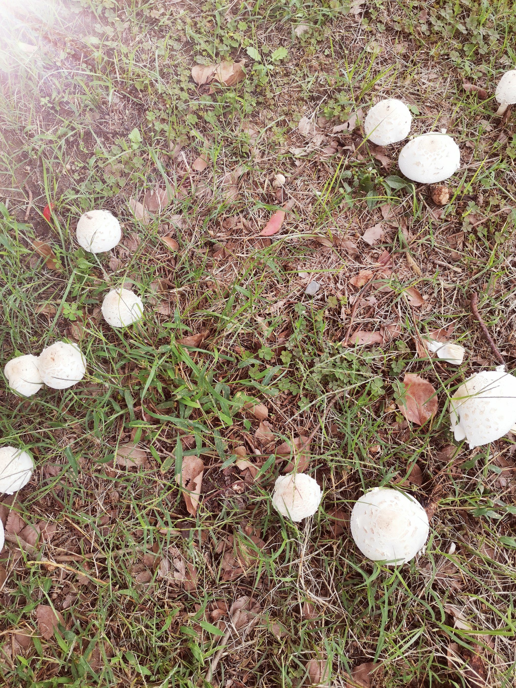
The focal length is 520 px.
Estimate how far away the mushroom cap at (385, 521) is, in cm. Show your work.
Edge pixels: (350, 525), (429, 525)
Physical size ≈ 11.4 cm
Apparent size = 429 − 350 = 79 px
Distance from the camera = focal length × physical size ÷ apparent size = 520 × 11.4 ÷ 79 = 75.0 cm
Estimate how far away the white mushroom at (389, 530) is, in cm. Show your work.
Edge pixels: (350, 526), (428, 526)
Physical size ≈ 11.4 cm
Apparent size = 428 − 350 = 78 px
Distance from the camera = focal length × physical size ÷ apparent size = 520 × 11.4 ÷ 78 = 76.0 cm
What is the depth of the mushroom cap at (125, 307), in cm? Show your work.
Edge pixels: (101, 307), (143, 307)
Physical size ≈ 7.6 cm
Apparent size = 143 − 101 = 42 px
Distance from the camera = focal length × physical size ÷ apparent size = 520 × 7.6 ÷ 42 = 94.1 cm
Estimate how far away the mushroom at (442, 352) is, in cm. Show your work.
Edge pixels: (424, 342), (463, 355)
Physical size ≈ 7.4 cm
Apparent size = √((463 − 424)² + (355 − 342)²) = 41 px
Distance from the camera = focal length × physical size ÷ apparent size = 520 × 7.4 ÷ 41 = 93.9 cm
